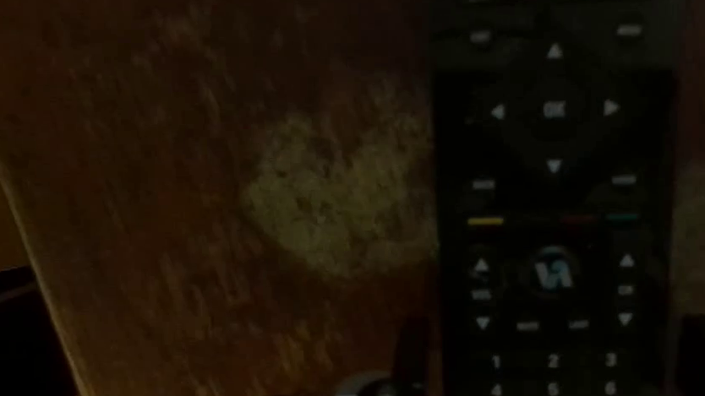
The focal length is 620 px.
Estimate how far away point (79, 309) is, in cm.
18.3
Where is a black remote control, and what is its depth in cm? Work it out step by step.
Pixel: (556, 32)
Endpoints: (439, 222), (669, 222)
Size in pixels = 669 - 439 = 230 px
Physical size ≈ 5.4 cm
Distance = focal length × physical size / size in pixels = 620 × 5.4 / 230 = 14.6 cm
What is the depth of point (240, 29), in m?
0.160
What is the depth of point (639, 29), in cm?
13.5
